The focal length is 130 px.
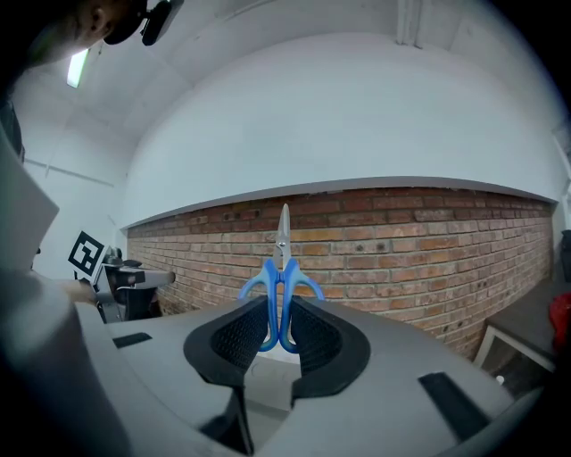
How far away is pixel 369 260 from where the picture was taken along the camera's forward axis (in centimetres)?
47.2

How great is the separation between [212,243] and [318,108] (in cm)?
86.4

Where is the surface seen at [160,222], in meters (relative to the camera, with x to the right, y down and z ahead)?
(-1.122, -0.063, 0.984)

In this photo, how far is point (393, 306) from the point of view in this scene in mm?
414

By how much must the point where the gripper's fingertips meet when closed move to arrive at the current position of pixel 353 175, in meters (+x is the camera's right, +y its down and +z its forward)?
(0.236, -0.229, 0.286)

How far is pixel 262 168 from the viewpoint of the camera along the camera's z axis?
0.504m

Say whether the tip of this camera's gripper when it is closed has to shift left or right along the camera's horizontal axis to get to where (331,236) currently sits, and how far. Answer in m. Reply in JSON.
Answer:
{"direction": "right", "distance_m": 0.204}

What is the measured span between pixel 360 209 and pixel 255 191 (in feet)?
1.402

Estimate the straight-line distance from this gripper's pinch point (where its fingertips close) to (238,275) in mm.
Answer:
612

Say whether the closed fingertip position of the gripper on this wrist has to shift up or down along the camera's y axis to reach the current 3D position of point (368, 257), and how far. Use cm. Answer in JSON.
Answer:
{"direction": "down", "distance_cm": 5.7}

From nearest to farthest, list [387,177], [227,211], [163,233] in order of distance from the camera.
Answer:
[387,177], [227,211], [163,233]

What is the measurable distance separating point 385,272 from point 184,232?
1178 millimetres

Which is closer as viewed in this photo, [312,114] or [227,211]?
[312,114]

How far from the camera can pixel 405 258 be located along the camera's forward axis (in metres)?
0.424

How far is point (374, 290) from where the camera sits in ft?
1.480

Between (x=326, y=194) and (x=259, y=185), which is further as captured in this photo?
(x=326, y=194)

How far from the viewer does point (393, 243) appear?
0.447 meters

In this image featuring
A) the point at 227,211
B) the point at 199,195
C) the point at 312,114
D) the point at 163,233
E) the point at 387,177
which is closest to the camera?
the point at 387,177

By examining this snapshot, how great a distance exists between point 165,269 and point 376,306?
1424 millimetres

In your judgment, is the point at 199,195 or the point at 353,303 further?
the point at 199,195

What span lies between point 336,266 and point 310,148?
46.4 centimetres

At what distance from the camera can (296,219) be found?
58.5 cm

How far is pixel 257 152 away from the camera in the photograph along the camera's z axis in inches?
20.56

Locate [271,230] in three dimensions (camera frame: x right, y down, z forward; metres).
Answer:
(-0.052, 0.006, 0.616)

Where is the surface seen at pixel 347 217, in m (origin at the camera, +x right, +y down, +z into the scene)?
(0.262, -0.050, 0.517)

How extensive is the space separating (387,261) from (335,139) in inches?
19.88

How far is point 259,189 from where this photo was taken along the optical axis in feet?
1.630
